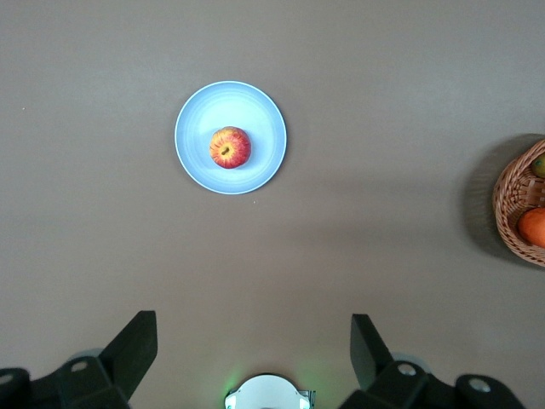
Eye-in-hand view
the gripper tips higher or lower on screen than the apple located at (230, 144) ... lower
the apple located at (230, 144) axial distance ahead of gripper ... 40.1 centimeters
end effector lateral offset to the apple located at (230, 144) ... 6.5 centimeters left
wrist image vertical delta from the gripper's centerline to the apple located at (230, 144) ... 13.4 centimeters up
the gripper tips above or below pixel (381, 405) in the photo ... above
